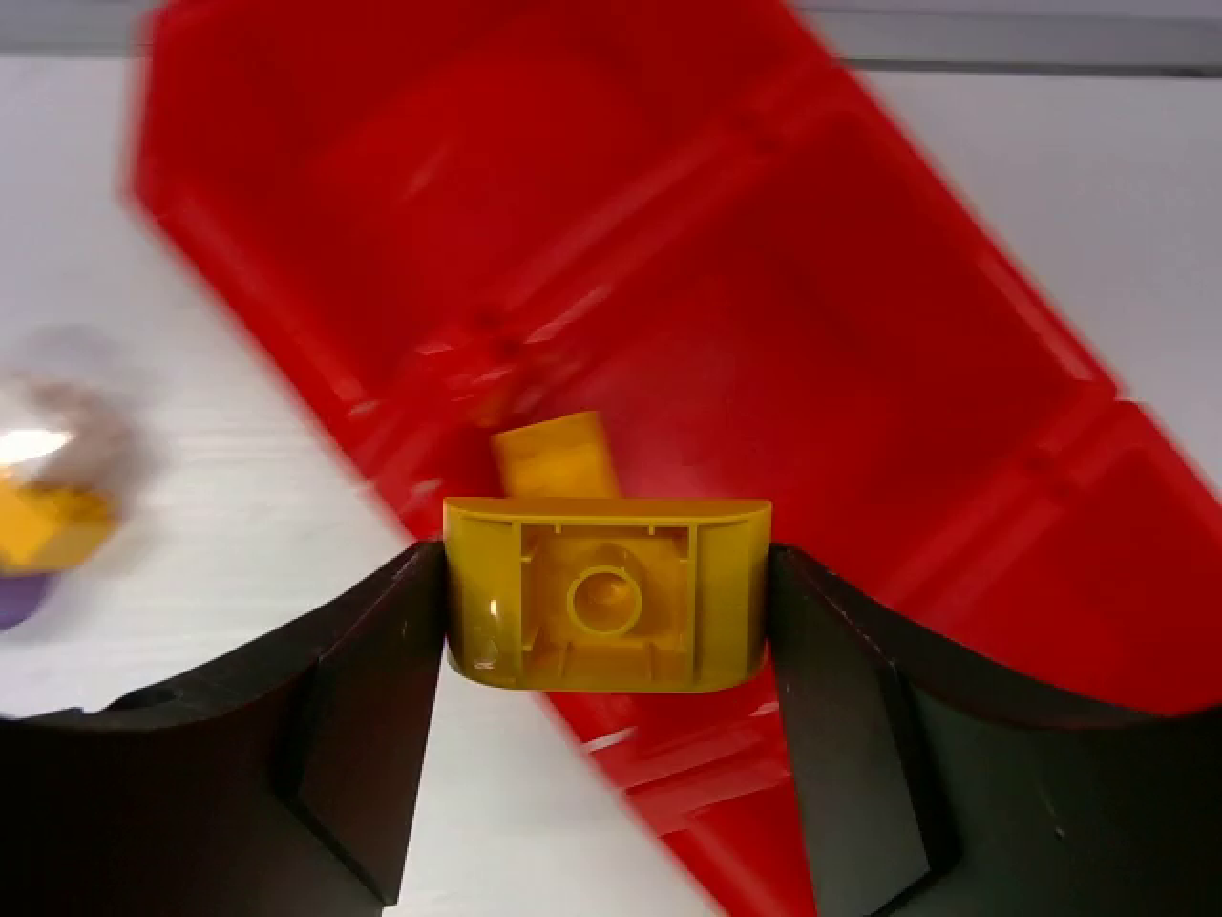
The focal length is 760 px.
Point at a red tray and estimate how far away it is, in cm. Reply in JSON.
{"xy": [482, 214], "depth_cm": 27.0}
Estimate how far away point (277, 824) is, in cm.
7.5
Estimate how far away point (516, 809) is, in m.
0.250
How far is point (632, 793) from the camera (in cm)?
22.0
